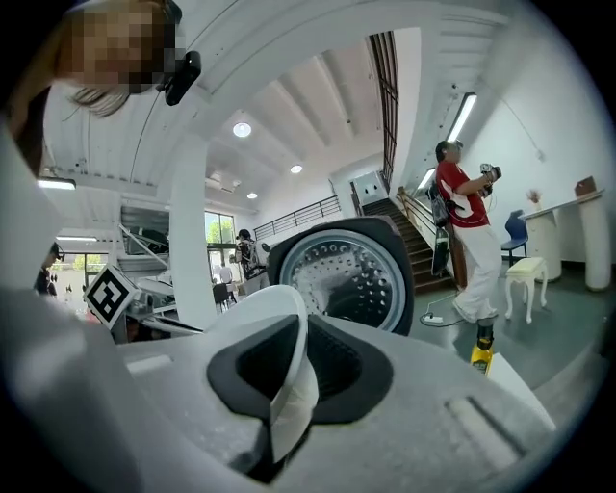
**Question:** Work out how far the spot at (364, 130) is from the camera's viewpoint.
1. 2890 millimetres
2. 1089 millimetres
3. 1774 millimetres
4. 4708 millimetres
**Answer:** 4. 4708 millimetres

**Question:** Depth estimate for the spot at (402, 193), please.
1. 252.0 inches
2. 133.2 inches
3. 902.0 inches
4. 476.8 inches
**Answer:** 2. 133.2 inches

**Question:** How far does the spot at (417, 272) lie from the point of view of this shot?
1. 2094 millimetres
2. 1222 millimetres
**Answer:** 1. 2094 millimetres

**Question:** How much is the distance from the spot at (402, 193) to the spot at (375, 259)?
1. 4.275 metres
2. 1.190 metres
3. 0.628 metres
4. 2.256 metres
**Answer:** 1. 4.275 metres

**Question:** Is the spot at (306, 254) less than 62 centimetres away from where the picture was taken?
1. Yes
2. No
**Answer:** 1. Yes

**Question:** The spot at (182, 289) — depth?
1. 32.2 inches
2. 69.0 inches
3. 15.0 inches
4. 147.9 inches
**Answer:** 1. 32.2 inches

